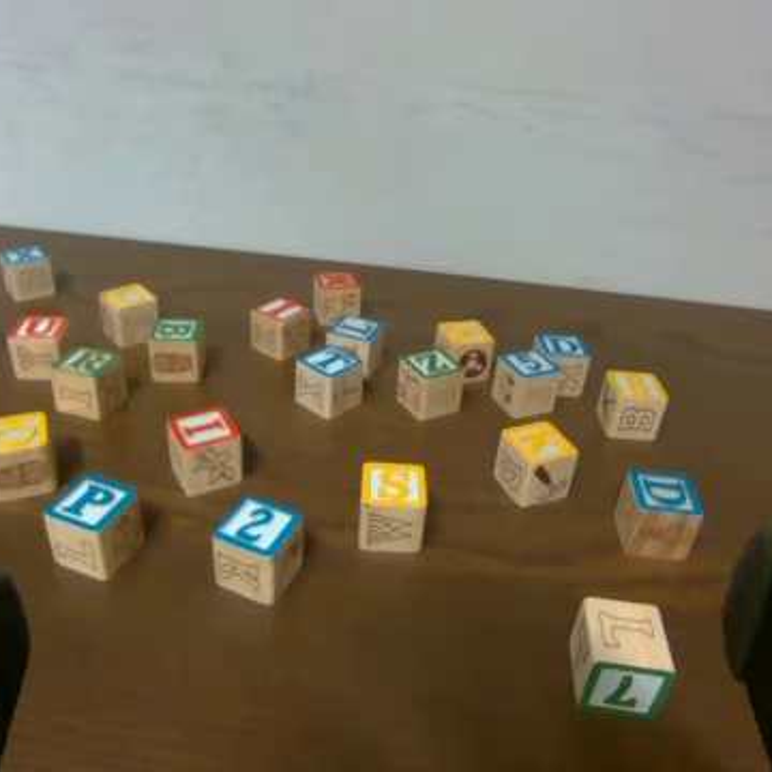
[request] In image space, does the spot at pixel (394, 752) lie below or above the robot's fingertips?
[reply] The spot at pixel (394, 752) appears below the robot's fingertips in the picture.
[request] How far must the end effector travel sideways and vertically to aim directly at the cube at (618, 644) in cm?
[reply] The offset is 9.2 cm right and 12.5 cm down.
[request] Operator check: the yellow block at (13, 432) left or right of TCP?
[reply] Should be left.
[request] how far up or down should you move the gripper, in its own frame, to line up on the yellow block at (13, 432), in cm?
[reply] The TCP, moving up or down in the gripper's own frame to center on the yellow block at (13, 432), needs to go 9.2 cm down.
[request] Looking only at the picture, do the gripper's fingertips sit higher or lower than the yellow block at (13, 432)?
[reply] The gripper's fingertips are lower in the picture.
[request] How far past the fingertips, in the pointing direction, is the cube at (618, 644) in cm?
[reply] 12.4 cm along the approach axis.
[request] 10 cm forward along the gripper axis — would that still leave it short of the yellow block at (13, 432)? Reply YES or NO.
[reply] YES
